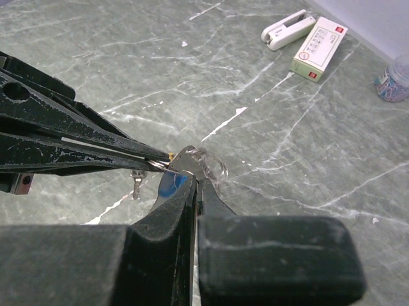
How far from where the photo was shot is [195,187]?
0.411ft

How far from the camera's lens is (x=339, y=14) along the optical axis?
518 millimetres

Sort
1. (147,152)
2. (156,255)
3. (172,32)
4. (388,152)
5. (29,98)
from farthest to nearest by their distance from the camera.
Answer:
(172,32) → (388,152) → (147,152) → (29,98) → (156,255)

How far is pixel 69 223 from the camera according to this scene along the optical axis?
361mm

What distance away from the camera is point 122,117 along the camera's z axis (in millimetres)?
424

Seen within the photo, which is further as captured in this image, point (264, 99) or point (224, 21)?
point (224, 21)

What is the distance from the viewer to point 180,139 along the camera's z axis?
0.410 metres

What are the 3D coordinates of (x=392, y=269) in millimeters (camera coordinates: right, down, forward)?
(250, 162, 340)

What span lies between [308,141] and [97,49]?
1.383 ft

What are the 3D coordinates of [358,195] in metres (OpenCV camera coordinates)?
(0.225, 0.067, 0.376)

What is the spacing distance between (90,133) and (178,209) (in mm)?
69

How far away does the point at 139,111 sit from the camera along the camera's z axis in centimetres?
42.8

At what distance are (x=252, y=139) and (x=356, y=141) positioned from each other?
6.78 inches

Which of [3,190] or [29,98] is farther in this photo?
[3,190]

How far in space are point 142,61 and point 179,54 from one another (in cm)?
7.2

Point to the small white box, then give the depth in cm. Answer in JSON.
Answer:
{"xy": [318, 49], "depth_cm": 43.1}

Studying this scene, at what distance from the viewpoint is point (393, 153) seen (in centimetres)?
40.1

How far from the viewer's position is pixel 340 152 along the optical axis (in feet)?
1.318
